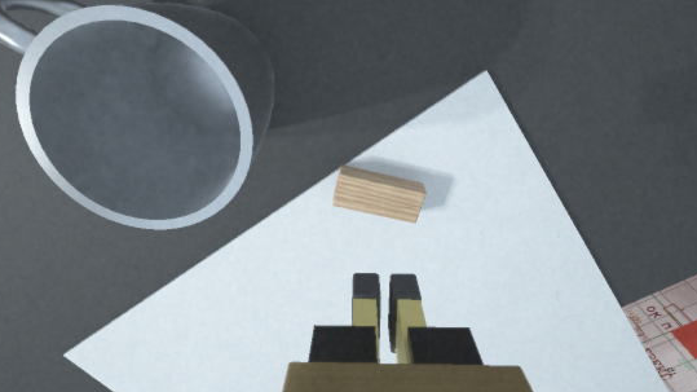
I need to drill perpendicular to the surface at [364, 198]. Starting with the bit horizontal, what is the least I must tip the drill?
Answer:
approx. 90 degrees
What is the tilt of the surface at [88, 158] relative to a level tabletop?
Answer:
approx. 89 degrees
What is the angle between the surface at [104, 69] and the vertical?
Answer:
approx. 4 degrees
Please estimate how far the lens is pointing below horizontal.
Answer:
approx. 64 degrees
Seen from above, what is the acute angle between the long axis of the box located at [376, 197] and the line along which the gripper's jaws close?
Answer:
approx. 14 degrees
